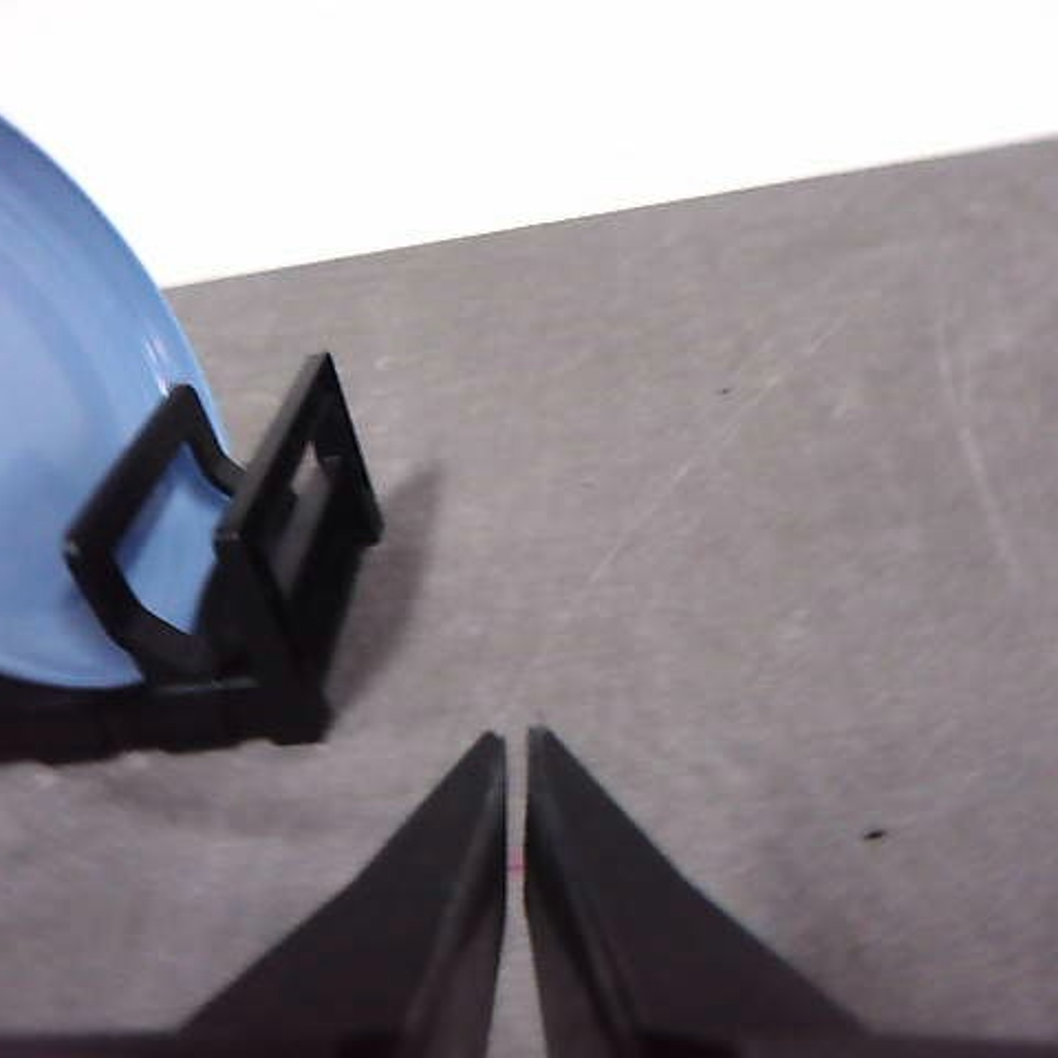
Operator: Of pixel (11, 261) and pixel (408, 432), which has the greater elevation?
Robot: pixel (11, 261)
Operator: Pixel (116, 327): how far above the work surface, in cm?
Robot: around 9.1cm
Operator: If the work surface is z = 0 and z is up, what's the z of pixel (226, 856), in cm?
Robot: around 0.0cm
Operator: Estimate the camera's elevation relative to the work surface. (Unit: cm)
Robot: around 21.2cm
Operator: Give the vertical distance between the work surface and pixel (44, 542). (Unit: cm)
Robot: around 5.9cm
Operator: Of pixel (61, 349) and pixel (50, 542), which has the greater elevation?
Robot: pixel (61, 349)
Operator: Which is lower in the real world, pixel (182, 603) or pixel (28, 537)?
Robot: pixel (182, 603)
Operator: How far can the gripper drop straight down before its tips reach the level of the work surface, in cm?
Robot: around 12.1cm
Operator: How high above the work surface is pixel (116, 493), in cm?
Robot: around 7.4cm
